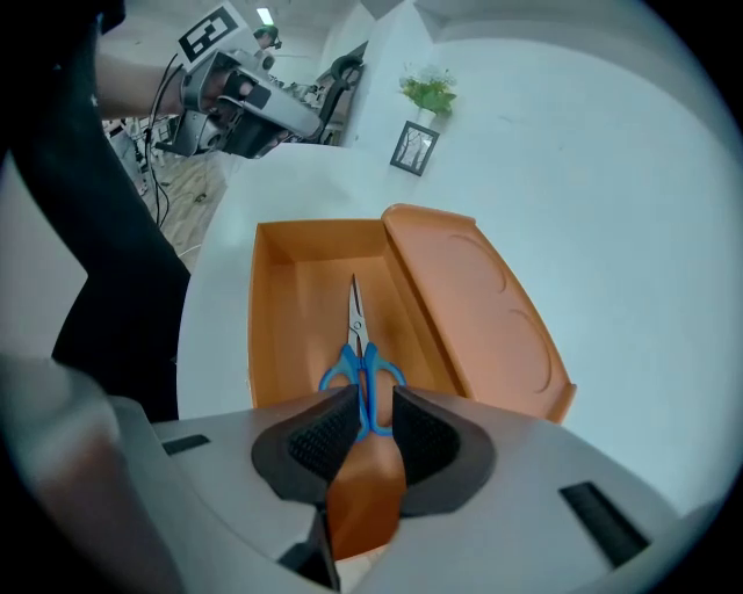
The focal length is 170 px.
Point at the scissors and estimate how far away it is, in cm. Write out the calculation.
Location: (352, 363)
Edges: (320, 380), (378, 352)
Size in the image = sqrt((378 - 320)^2 + (380 - 352)^2) = 64 px
Actual size ≈ 6.4 cm
Distance from the camera = focal length * actual size / size in the image = 170 * 6.4 / 64 = 17.0 cm
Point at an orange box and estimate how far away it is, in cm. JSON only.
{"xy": [449, 314], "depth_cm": 15.2}
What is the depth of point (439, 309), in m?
0.153
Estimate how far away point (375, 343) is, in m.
0.192
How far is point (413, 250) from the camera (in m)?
0.185
